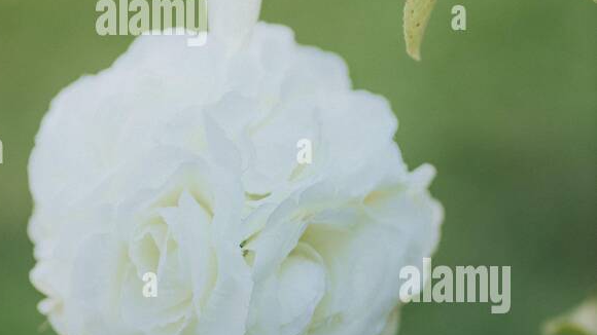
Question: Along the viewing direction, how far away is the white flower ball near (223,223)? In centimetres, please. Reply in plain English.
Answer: Measured from the camera, the white flower ball near (223,223) is 63.2 cm away.

